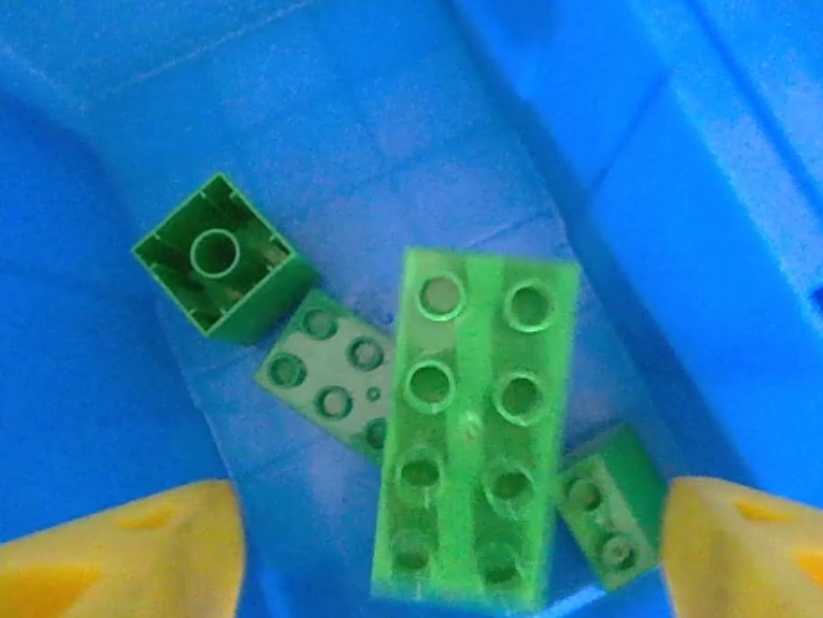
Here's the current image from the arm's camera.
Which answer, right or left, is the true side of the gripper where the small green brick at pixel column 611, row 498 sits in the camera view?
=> Right
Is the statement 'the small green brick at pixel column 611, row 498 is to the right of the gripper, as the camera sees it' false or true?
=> True
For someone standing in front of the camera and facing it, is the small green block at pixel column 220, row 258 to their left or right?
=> Right
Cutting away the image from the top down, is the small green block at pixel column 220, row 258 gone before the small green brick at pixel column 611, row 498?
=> Yes
